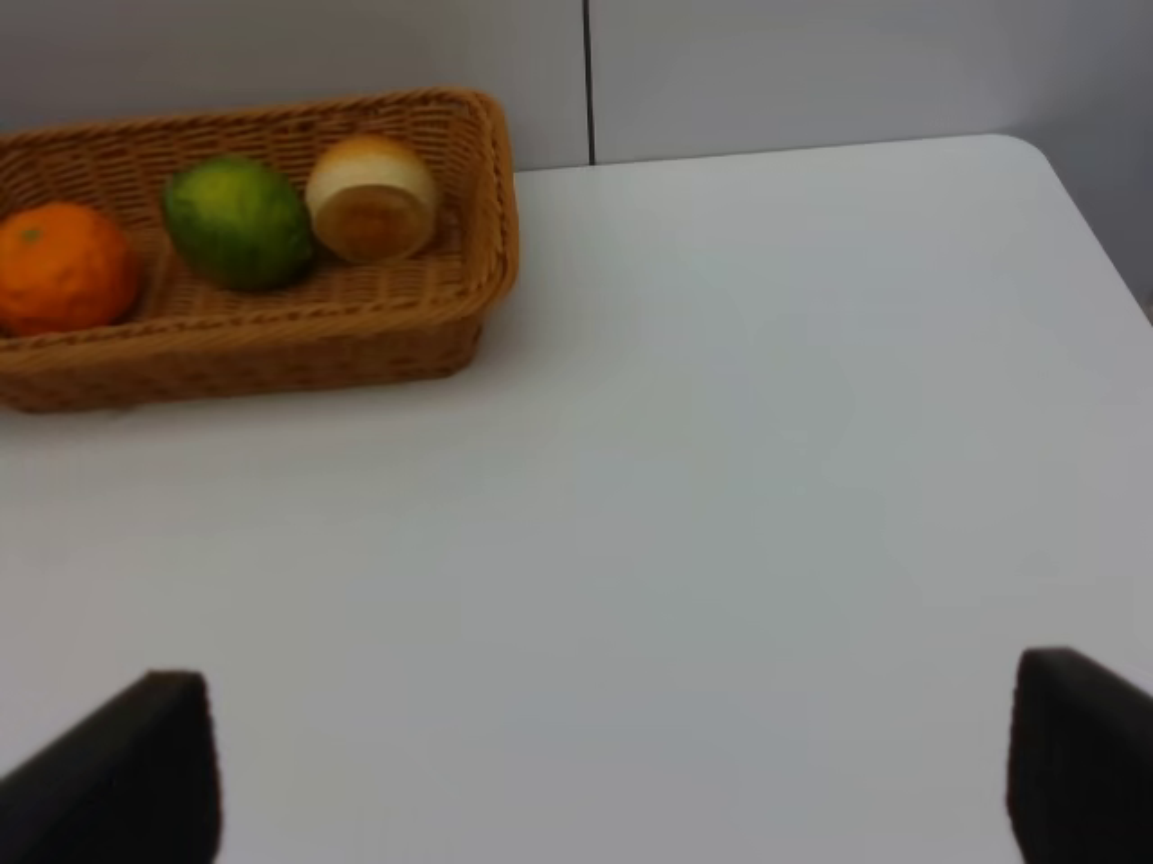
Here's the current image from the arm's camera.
(1) How far would I have to move to get from the green fruit near (x=235, y=215) to the orange near (x=69, y=278) in a straight line (centimetres)?
Solution: 9 cm
(2) Ignore everything else; how wide is the green fruit (centimetres)?
Solution: 7 cm
(3) How far from the camera would you say the orange near (x=69, y=278) is (centimetres)?
Solution: 55 cm
(4) If I'm looking through this camera, how far away is the tan basket (centimetres)?
Solution: 49 cm
